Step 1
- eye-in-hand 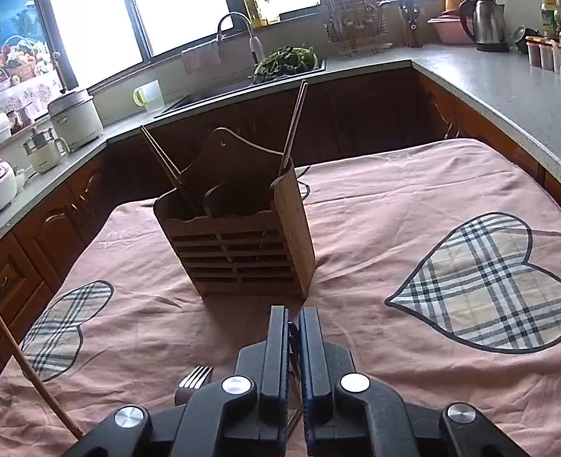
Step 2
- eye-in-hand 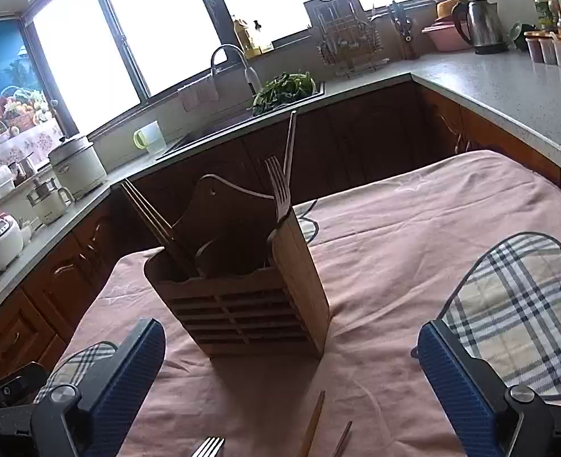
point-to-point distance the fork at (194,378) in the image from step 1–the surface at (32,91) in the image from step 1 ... 2.342 m
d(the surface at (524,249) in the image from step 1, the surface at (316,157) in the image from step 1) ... 1.198 m
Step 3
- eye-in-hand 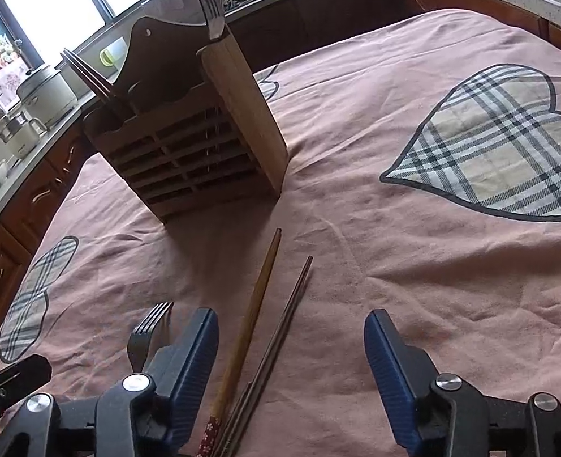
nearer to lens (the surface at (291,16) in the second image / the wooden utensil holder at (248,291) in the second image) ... the wooden utensil holder at (248,291) in the second image
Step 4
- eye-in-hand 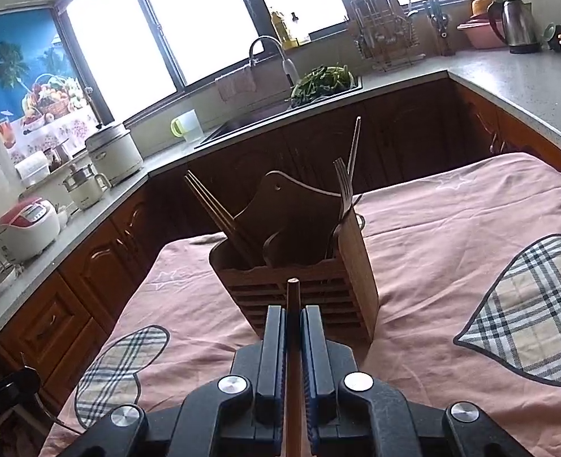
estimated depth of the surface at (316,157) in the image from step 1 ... 1.464 m
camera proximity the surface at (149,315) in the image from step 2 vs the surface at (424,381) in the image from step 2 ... the surface at (424,381) in the image from step 2
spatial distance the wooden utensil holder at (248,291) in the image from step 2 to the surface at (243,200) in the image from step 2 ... 0.085 m
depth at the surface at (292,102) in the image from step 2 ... 1.430 m
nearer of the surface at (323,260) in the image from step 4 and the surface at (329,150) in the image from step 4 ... the surface at (323,260) in the image from step 4
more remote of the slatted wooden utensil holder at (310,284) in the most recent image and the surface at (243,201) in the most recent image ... the surface at (243,201) in the most recent image
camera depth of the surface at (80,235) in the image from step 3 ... 0.433 m
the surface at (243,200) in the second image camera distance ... 0.327 m
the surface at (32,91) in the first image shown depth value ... 1.735 m
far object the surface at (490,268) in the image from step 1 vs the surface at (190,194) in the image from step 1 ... the surface at (190,194) in the image from step 1
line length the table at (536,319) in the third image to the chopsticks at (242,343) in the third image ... 0.169 m
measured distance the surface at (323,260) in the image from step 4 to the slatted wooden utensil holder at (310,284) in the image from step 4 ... 0.031 m
